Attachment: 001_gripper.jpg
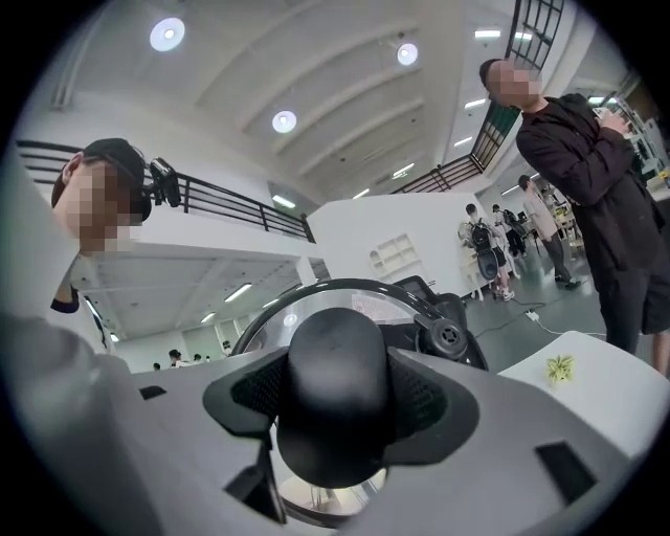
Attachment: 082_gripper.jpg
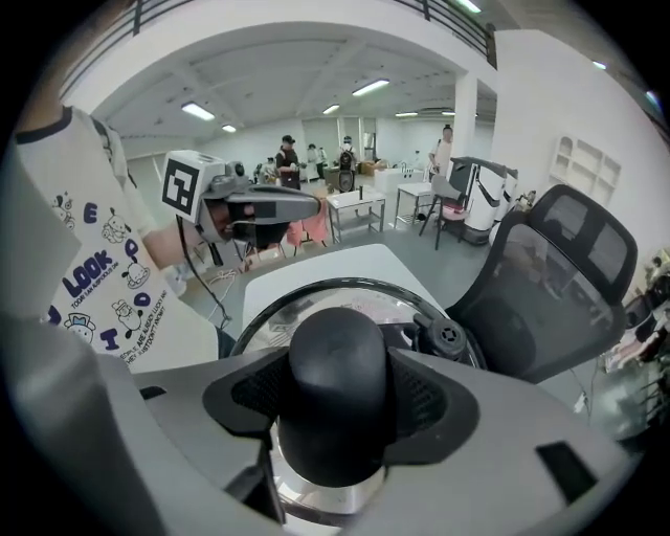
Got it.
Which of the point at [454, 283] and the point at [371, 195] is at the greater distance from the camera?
Between the point at [454, 283] and the point at [371, 195], the greater distance from the camera belongs to the point at [371, 195].
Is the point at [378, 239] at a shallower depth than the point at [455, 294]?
no
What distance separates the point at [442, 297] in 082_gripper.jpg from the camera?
The range from the camera to the point at [442, 297] in 082_gripper.jpg is 1.46 m.
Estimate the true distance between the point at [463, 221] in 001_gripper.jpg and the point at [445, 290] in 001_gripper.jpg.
The distance separating the point at [463, 221] in 001_gripper.jpg and the point at [445, 290] in 001_gripper.jpg is roughly 1.75 m.
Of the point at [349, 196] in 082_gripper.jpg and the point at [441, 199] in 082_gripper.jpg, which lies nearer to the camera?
In the depth comparison of the point at [349, 196] in 082_gripper.jpg and the point at [441, 199] in 082_gripper.jpg, the closer one is the point at [441, 199] in 082_gripper.jpg.
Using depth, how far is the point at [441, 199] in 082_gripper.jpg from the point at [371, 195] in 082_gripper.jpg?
Straight-line distance, the point at [441, 199] in 082_gripper.jpg to the point at [371, 195] in 082_gripper.jpg: 0.97 m.
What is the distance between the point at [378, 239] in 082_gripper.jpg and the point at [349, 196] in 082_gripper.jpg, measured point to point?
The distance from the point at [378, 239] in 082_gripper.jpg to the point at [349, 196] in 082_gripper.jpg is 0.76 m.
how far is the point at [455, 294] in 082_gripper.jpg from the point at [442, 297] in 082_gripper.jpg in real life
Taking depth into account, the point at [442, 297] in 082_gripper.jpg and the point at [455, 294] in 082_gripper.jpg are 0.18 m apart.
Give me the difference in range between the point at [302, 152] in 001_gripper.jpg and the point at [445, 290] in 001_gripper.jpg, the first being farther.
Compared with the point at [445, 290] in 001_gripper.jpg, the point at [302, 152] in 001_gripper.jpg is farther from the lens by 2.10 m.
